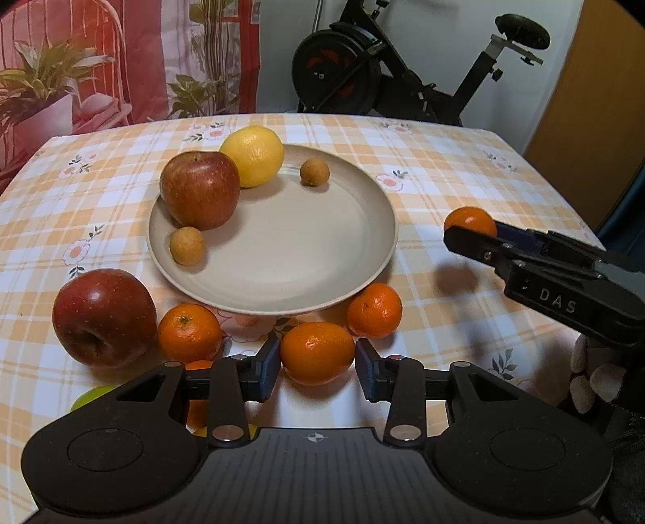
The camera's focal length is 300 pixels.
Question: What depth would a depth sensor at the camera report for the point at (253, 296)? In centimeters, please.
Answer: 19.9

Question: What's the camera's distance to the point at (225, 290)? In centimeters, please.
Answer: 19.9

Question: Which is the closer of the two, the round orange mandarin located at (317, 358) or the point at (75, 233)?
Answer: round orange mandarin located at (317, 358)

Question: quick q: the point at (352, 273) under 10 cm from the cam? (yes/no)
Answer: No.

